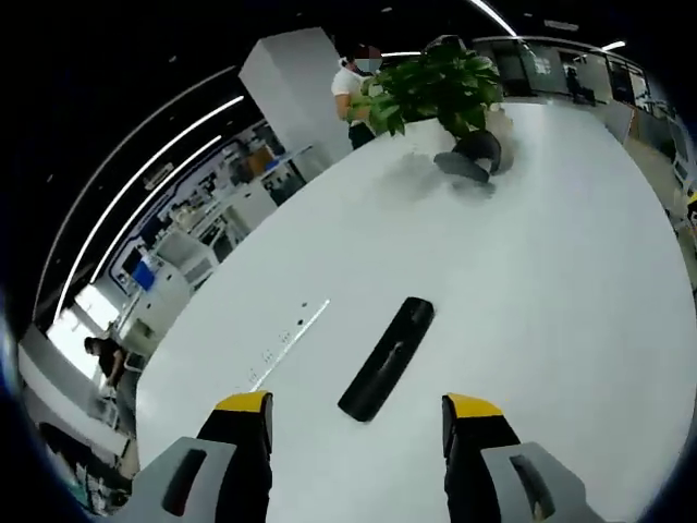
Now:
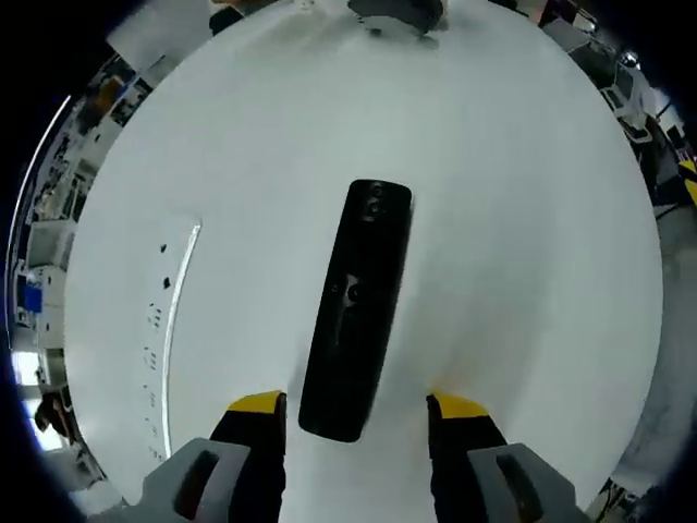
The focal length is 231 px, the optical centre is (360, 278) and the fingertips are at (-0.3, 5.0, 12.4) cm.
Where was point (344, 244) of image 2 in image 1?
[393, 329]
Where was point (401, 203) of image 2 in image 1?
[425, 309]
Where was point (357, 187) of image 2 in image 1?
[407, 298]
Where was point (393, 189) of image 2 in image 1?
[424, 301]
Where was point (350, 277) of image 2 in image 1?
[398, 342]
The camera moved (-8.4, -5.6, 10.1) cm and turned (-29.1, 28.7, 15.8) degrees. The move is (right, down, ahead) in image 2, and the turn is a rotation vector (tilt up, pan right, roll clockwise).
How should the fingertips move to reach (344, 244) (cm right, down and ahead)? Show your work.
Match in image 1: (393, 329)
Lens distortion: small
With the camera's turn undone = (393, 329) rotated by (29.1, -28.7, -15.8) degrees = (268, 213)
Shift in x = 268 - 344 = -76 px
Pixels from centre = 268 - 360 = -92 px
Depth = (focal length · move right - pixels from centre · move ahead) / shift = (231 · (-8.4) - (-92) · 10.1) / (-76) = (-1940.4 - (-929.2)) / (-76) = -1011.2 / (-76) = 13.3 cm
Right of the camera = (x - centre x) · depth / focal length = (344 - 360) · 13.3 / 231 = -0.9 cm
Down from the camera = (y - centre y) · depth / focal length = (244 - 278) · 13.3 / 231 = -2.0 cm
Offset = (right, down, depth) - fingertips = (-0.9, -2.0, 13.3) - (-0.3, 5.0, 12.4) = (-0.6, -7.0, 0.9) cm
Between the fingers? no
